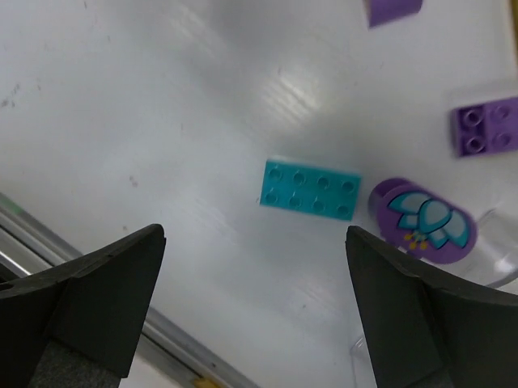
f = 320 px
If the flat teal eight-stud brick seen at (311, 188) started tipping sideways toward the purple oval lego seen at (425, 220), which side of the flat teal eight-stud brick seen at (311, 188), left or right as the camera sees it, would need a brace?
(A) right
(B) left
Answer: (A) right
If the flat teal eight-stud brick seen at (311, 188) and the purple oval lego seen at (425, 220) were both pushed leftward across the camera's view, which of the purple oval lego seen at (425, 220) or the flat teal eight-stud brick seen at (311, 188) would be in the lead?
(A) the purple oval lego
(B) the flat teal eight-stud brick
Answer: (B) the flat teal eight-stud brick
